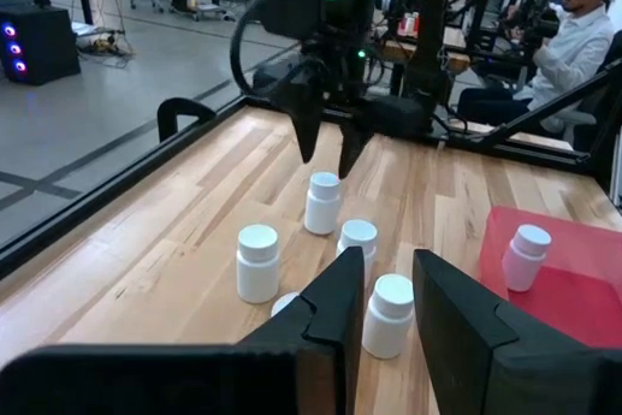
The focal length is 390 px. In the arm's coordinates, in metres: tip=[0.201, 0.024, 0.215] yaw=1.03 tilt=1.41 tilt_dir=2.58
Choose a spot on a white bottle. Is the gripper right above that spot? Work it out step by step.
White bottle: at (391, 302)
Spot straight below the gripper: below the image
Offset right in the image: about 0.037 m
Offset up in the image: about 0.148 m
Image right, in the arm's axes = (cos(yaw), sin(yaw)) = (cos(1.03), sin(1.03)) = (0.515, 0.857)
Image up, in the arm's axes = (-sin(yaw), cos(yaw)) = (-0.857, 0.515)
Move = offset right * image right + offset up * image up = 0.037 * (0.515, 0.857) + 0.148 * (-0.857, 0.515) = (-0.108, 0.108) m
Target = tip + move = (0.201, 0.024) + (-0.108, 0.108) = (0.093, 0.132) m
Length of the move = sqrt((-0.108)^2 + 0.108^2) = 0.153 m
Lined up (within 0.02 m)? 0.153 >= 0.02, so no
